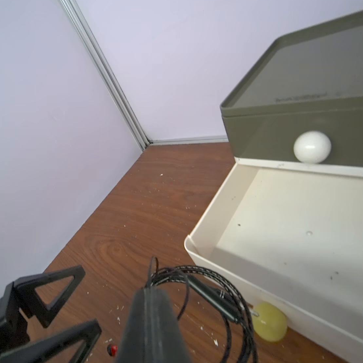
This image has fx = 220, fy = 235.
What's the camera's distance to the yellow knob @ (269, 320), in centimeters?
21.1 centimeters
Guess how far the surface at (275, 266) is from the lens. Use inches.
10.7 inches
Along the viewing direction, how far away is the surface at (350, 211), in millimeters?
291 millimeters
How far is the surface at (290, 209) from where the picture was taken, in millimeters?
318 millimeters
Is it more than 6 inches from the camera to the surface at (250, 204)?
yes
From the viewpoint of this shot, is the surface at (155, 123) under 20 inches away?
no
